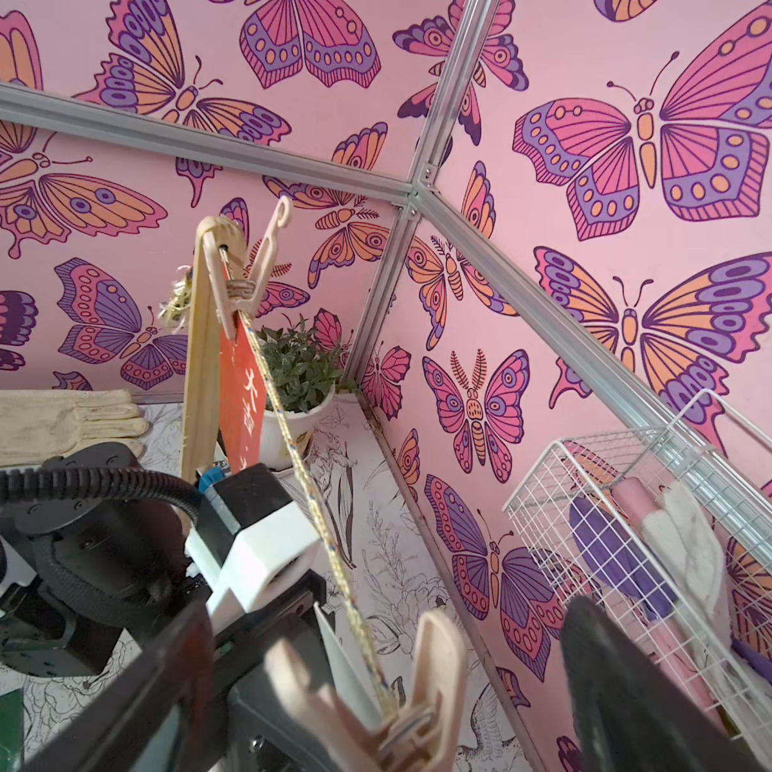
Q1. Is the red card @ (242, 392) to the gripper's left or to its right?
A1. left

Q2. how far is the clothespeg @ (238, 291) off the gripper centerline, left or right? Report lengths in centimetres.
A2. left: 8.0

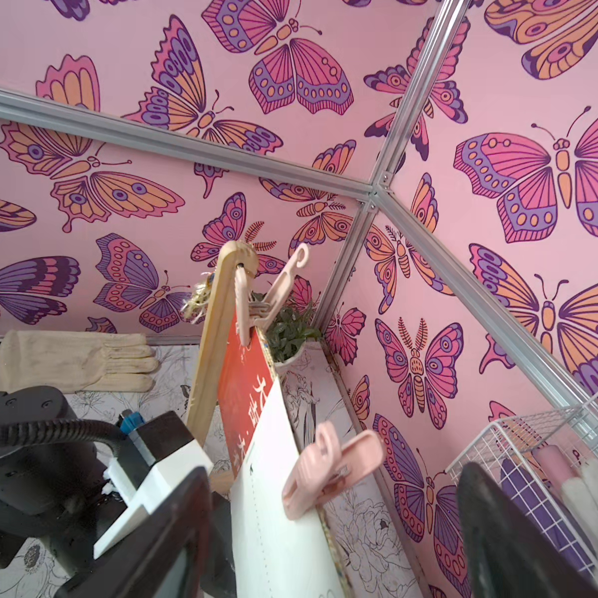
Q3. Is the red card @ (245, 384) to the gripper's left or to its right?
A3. left

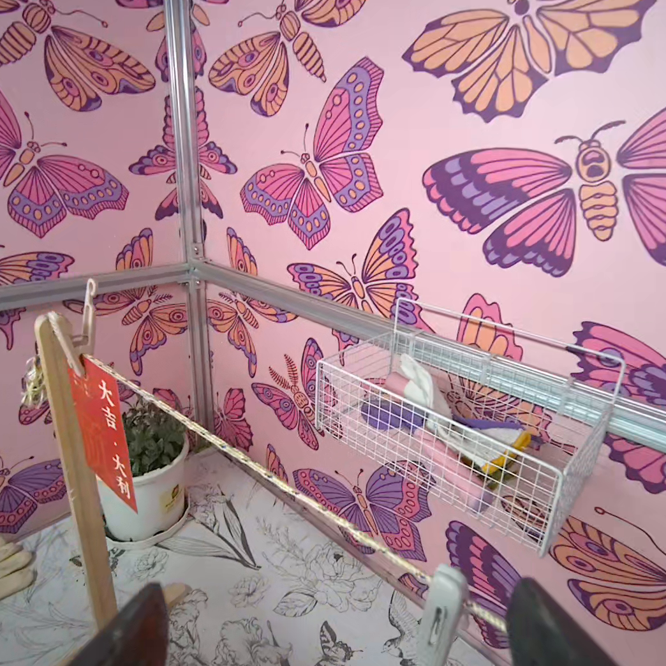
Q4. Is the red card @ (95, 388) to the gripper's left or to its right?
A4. left

